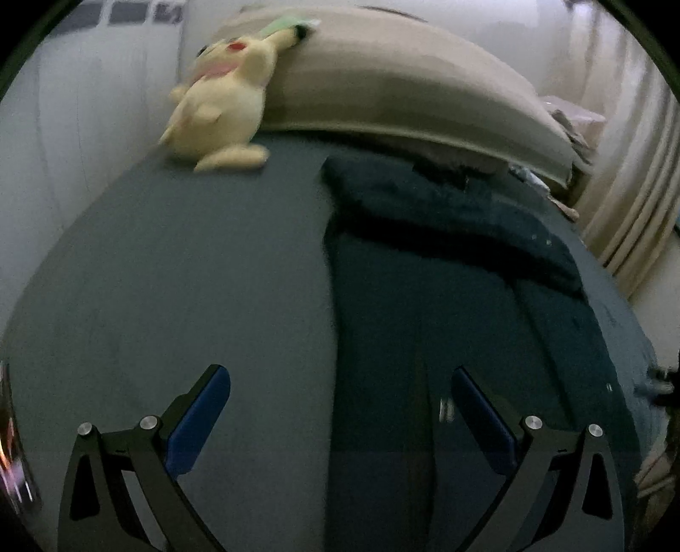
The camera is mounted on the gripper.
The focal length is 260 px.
Give a pixel on a yellow plush toy, and its distance along the optical axis in inches.
221,106, 12 in
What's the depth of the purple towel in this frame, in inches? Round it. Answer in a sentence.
No purple towel in view, so I can't say.
Estimate the camera's range to point 320,299. Report lengths in inches. Round it. Answer in a sentence.
It's roughly 9 in from the lens.
At which pixel can you see the dark navy jacket, and how far away, in inches?
446,297, 10 in
How far does the grey-blue bed sheet seen at 191,276 lie from the point of view of this shot, in inches? Round it. Tell me briefly.
Maybe 8 in.
From this vantage point, how far off is point 457,117, in inches? Round it. Tell me briefly.
About 20 in.
Locate the long beige pillow and estimate the distance from the camera (inches).
404,85, 18 in
